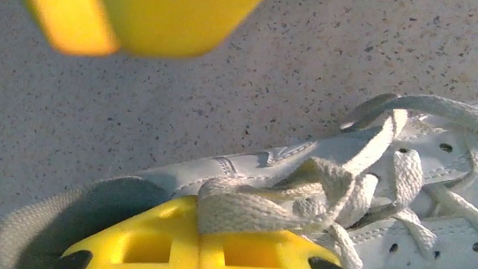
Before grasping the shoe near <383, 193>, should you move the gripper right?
yes
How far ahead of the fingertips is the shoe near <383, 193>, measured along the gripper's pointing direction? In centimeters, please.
1.5
